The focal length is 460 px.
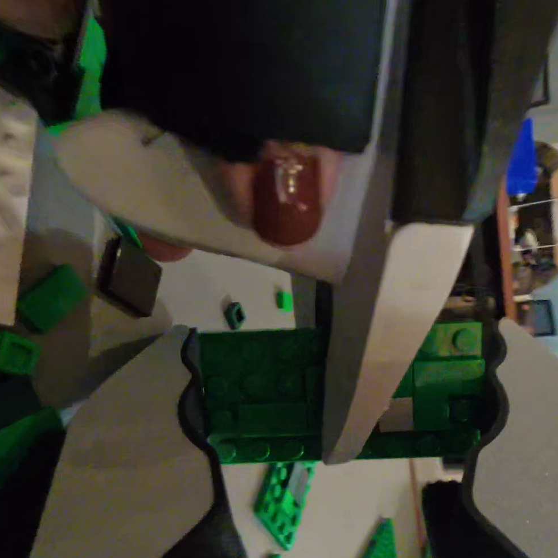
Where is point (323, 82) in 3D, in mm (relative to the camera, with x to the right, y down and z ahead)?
(6, -22, 59)

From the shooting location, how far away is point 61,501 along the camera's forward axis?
7.4 centimetres

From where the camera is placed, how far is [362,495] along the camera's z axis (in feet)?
0.895

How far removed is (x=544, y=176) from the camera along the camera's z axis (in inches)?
66.92

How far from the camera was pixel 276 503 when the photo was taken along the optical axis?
0.175 meters

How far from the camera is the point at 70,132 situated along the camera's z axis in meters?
0.071

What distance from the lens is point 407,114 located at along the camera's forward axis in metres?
0.065

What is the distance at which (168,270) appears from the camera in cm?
15.1

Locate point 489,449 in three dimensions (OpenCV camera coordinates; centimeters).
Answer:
(3.8, 3.0, 7.3)

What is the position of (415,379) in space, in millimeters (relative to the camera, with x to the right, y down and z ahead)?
(31, 23, 96)

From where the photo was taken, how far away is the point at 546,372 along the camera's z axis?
92 millimetres

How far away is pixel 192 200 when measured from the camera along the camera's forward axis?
0.245 feet
